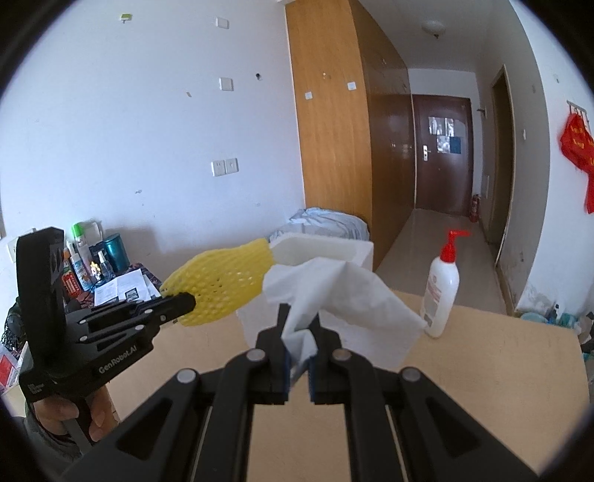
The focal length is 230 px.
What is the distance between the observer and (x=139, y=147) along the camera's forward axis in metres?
0.77

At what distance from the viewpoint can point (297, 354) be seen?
0.08 m

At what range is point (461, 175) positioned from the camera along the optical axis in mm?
2832

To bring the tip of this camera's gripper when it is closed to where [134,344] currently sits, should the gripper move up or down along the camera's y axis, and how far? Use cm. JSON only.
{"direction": "down", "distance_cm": 2.2}

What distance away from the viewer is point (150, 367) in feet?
1.08

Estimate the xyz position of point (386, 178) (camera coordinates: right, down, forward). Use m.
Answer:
(0.781, -0.650, 1.815)

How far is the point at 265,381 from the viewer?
7.0 cm

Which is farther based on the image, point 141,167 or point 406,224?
point 406,224

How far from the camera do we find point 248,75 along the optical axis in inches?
43.80

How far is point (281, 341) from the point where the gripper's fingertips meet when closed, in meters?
0.04

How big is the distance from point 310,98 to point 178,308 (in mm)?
1773

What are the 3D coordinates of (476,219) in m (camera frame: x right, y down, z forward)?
(2.837, -0.530, 2.761)

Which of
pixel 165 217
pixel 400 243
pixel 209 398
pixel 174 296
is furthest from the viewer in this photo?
pixel 400 243

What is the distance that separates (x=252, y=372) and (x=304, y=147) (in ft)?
5.99

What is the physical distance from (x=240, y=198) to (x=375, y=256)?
1.20 meters

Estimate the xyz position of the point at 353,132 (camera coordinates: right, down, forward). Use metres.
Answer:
(0.389, -0.840, 1.401)

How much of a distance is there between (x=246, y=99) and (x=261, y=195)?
65.8cm

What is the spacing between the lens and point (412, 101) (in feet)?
9.08

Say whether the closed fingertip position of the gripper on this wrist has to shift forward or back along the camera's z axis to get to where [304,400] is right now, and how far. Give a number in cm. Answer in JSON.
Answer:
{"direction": "forward", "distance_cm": 15.1}

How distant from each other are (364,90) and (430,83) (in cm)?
266.1

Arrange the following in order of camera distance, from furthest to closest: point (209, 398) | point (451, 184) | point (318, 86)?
point (451, 184), point (318, 86), point (209, 398)

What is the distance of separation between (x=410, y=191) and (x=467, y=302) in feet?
7.14

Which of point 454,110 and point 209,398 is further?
point 454,110

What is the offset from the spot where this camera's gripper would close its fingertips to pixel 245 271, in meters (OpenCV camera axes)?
(-0.048, -0.019, 0.074)

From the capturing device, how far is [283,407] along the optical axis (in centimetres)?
27.1

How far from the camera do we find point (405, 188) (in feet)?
8.66

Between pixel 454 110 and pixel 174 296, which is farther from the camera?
pixel 454 110
